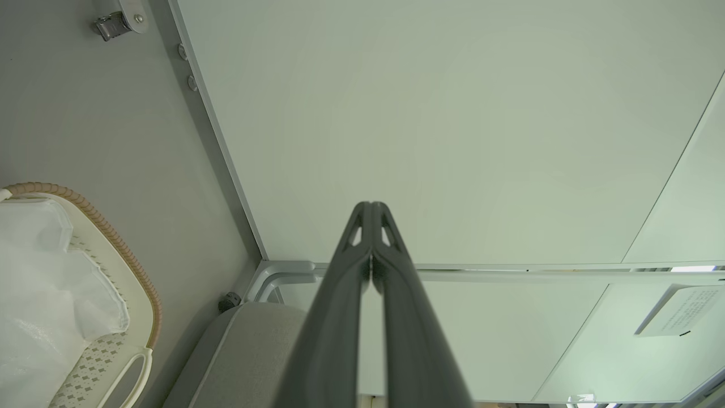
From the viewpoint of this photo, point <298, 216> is 82.8 cm away.
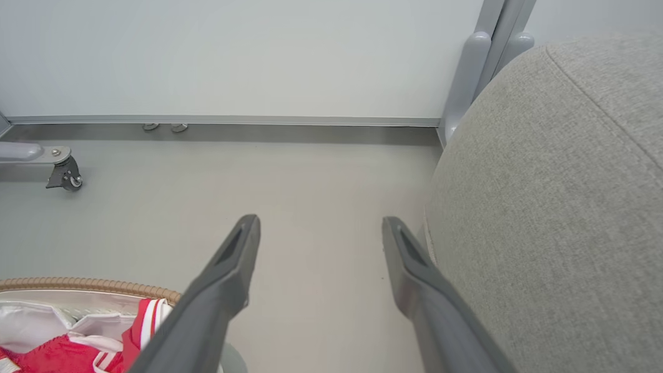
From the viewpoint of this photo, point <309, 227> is 51.7 cm away.
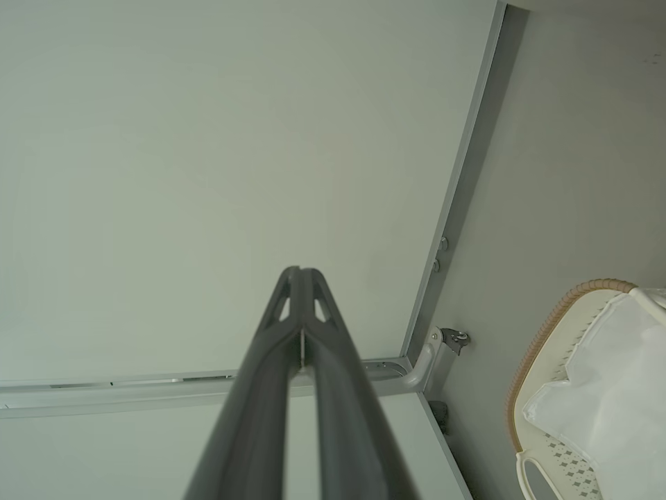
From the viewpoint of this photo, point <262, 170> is 67.1 cm away.
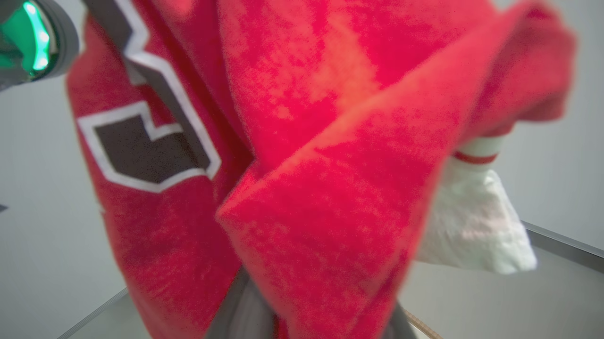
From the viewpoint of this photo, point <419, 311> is 48.7 cm away.
